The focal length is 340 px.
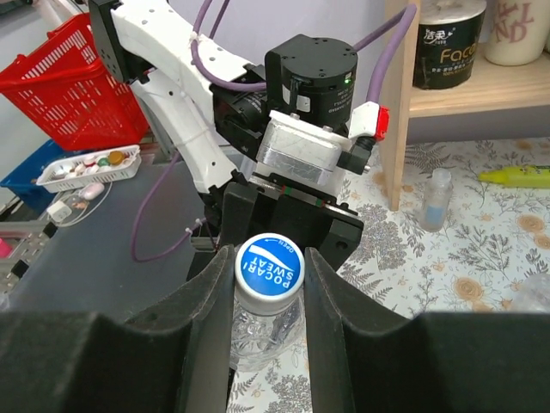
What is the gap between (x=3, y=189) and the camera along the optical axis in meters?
1.577

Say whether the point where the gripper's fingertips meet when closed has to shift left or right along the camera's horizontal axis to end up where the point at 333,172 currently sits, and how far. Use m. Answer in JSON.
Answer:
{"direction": "right", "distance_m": 0.033}

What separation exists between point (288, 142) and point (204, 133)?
0.371m

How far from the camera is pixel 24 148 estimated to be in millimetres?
1692

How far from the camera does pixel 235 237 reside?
0.794 feet

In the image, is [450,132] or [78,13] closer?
[450,132]

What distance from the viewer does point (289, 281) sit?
0.131m

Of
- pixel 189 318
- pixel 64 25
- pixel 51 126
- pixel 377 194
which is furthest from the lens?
pixel 64 25

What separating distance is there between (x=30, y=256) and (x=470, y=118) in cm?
100.3

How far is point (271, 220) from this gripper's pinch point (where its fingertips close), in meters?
0.098

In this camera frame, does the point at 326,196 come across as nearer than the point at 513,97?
Yes

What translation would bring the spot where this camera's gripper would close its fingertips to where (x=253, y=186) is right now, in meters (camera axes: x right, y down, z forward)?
(-0.013, -0.036, 0.085)

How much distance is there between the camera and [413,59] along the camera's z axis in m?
0.437

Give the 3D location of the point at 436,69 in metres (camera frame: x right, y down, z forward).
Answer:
(0.233, -0.204, 0.484)

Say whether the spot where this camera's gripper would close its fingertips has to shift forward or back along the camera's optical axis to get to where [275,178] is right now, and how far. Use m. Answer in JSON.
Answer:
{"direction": "forward", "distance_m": 0.082}

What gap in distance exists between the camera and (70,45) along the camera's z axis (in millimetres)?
1025

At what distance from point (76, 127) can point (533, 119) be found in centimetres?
111.9

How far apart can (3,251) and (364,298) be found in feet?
3.061

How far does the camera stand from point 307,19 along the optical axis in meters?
0.645

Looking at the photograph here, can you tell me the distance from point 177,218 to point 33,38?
1.500m

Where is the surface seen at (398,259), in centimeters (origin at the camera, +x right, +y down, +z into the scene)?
(20.6, 8.2, 56.4)

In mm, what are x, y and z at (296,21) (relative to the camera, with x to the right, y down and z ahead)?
(40, -366, 652)

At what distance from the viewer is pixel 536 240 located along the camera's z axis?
542 mm

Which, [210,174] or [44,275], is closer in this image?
[210,174]

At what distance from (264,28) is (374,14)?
21.2 centimetres

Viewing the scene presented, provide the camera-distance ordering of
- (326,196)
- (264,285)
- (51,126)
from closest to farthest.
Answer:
1. (264,285)
2. (326,196)
3. (51,126)

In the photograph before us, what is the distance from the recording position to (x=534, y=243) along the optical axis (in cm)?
53.9
